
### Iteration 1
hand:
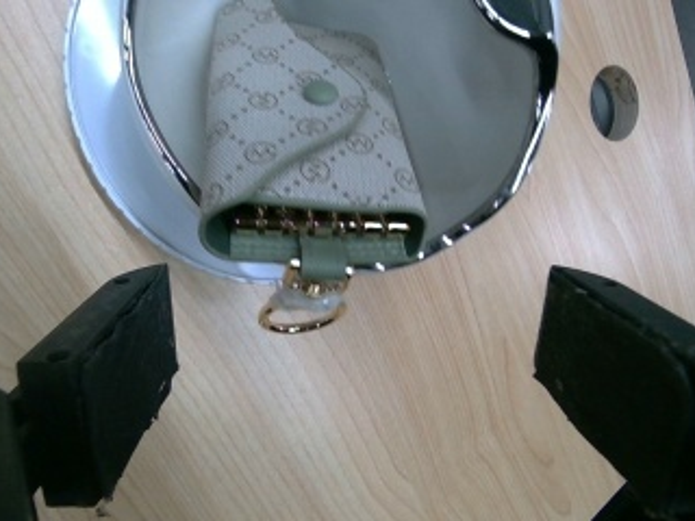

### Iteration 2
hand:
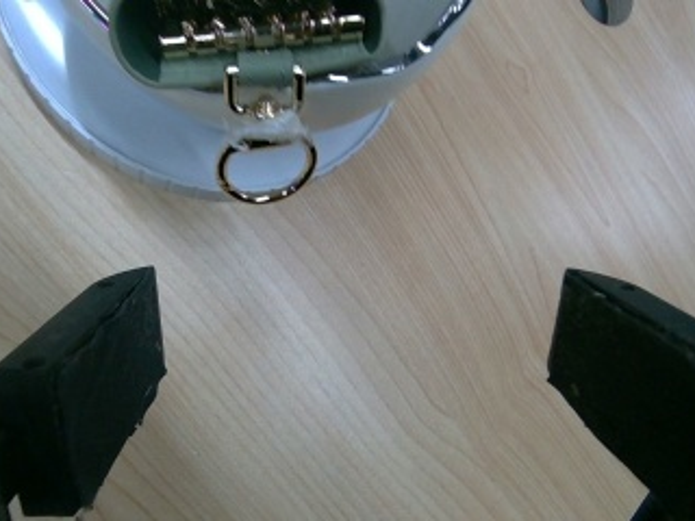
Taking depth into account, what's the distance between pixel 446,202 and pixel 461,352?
Looks like 7.4 cm.
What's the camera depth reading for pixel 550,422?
Depth: 25.6 cm.
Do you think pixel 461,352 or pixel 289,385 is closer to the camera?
Pixel 289,385 sits closer.
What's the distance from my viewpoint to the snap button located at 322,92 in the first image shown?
Its depth is about 13.9 cm.
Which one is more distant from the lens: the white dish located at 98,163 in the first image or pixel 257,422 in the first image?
Probably pixel 257,422 in the first image.
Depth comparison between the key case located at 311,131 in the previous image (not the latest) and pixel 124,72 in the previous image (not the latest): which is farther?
I'd go with pixel 124,72 in the previous image (not the latest).
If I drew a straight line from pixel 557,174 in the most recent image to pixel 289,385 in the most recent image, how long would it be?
My estimate is 18.8 cm.
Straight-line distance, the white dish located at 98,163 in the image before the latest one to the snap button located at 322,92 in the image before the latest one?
Somewhere around 9.4 cm.
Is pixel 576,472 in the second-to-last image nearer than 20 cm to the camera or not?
Nope
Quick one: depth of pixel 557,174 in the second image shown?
About 27.1 cm.
